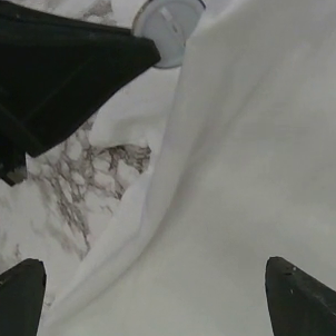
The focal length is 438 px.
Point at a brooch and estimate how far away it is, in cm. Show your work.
Pixel: (168, 17)
Edge pixels: (137, 14), (188, 36)
Size in pixels = sqrt((188 - 137)**2 + (36 - 14)**2) = 56 px
Physical size ~ 2.9 cm
Distance from the camera = focal length * physical size / size in pixels = 438 * 2.9 / 56 = 22.7 cm
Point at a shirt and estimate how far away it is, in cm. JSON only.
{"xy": [290, 164], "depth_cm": 29.0}
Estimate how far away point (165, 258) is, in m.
0.35
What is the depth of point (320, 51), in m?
0.28
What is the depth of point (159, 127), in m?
0.38
